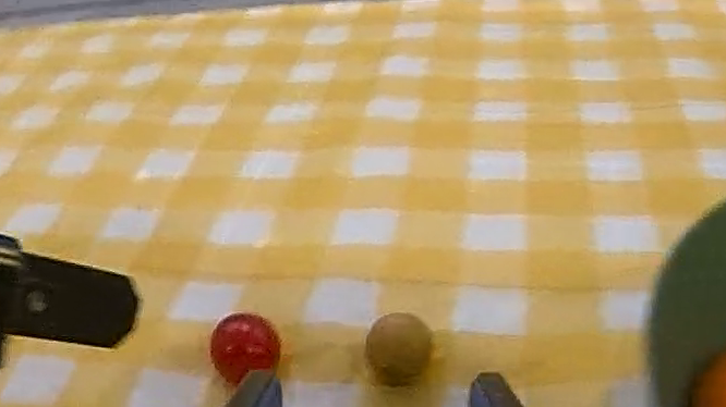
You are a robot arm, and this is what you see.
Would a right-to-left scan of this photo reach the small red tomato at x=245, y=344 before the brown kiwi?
No.
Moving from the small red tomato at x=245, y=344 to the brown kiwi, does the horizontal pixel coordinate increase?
Yes.
